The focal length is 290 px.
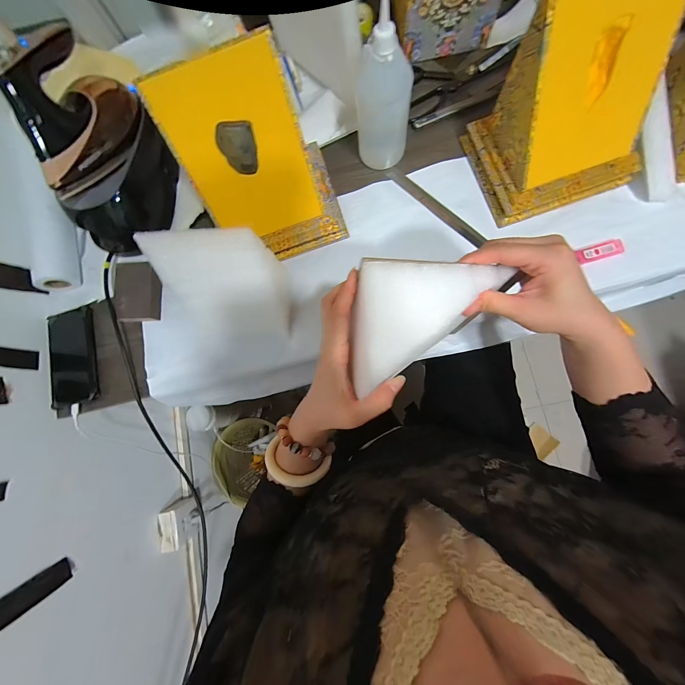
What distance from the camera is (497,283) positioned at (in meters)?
0.262

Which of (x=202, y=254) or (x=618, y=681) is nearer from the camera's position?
(x=618, y=681)

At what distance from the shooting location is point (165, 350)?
49.6cm

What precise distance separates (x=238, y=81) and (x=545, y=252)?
367 mm

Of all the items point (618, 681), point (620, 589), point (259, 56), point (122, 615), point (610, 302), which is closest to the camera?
point (618, 681)

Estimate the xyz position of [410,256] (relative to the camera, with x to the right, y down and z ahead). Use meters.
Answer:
(0.110, -0.140, 0.466)

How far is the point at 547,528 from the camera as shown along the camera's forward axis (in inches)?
8.78

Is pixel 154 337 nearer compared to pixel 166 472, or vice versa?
pixel 154 337

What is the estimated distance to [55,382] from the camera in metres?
0.497

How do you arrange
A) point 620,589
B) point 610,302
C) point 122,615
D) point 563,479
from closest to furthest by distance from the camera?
point 620,589 < point 563,479 < point 610,302 < point 122,615

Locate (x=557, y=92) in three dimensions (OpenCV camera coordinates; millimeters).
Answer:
(264, -307, 354)

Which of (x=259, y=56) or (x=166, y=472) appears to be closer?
(x=259, y=56)

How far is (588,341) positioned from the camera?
26.7cm

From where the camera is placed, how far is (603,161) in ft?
1.302

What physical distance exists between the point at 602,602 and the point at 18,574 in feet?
2.312

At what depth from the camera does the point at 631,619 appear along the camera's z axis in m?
0.165

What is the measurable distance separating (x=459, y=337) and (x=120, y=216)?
593 mm

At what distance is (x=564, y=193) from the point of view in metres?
0.417

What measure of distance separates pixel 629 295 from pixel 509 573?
1.673 feet

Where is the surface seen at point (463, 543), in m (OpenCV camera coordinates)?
(0.092, 0.152, 0.217)

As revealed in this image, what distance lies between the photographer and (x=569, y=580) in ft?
0.613

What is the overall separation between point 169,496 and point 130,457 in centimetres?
16.8

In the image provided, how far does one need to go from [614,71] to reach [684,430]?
0.403 metres
